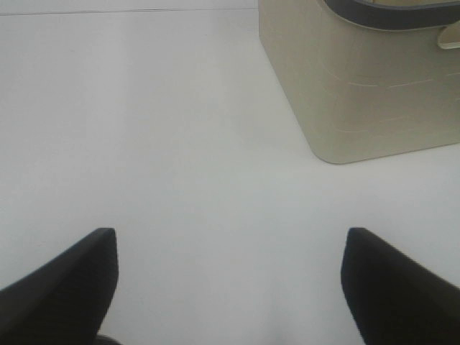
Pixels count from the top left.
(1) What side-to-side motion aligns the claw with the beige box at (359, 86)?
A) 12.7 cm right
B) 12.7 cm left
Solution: A)
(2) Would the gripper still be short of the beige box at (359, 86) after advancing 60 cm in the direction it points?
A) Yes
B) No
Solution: B)
